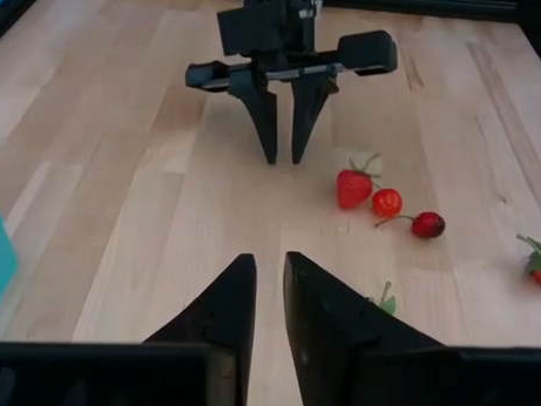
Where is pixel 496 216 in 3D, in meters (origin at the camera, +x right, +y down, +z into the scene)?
(0.205, 0.012, 0.365)

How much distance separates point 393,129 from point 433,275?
0.175m

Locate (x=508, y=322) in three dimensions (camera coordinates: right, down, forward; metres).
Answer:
(0.179, 0.090, 0.301)

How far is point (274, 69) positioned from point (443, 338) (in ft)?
0.840

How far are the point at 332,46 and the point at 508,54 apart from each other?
241mm

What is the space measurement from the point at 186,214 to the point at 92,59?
0.895 feet

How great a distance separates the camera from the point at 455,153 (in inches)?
16.25

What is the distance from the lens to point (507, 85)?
1.646ft

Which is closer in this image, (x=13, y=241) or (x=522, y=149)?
(x=13, y=241)

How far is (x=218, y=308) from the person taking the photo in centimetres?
7.0

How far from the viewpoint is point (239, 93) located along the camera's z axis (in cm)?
35.0

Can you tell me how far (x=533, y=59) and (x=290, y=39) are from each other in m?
0.428

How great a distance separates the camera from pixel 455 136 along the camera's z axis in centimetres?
42.9

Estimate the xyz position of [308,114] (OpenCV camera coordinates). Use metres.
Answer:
(0.032, -0.078, 0.341)

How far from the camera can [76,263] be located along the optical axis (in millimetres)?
290

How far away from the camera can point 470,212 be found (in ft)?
1.196

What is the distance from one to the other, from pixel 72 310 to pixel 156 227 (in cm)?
9.3

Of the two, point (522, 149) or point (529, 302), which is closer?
point (529, 302)

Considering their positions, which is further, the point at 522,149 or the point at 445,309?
the point at 522,149

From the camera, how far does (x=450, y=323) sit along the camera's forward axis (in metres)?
0.295

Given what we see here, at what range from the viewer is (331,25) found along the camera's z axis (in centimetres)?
55.7

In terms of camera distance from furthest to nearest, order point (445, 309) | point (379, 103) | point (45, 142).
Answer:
point (379, 103) → point (45, 142) → point (445, 309)

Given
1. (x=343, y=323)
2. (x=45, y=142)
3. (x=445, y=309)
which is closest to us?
(x=343, y=323)
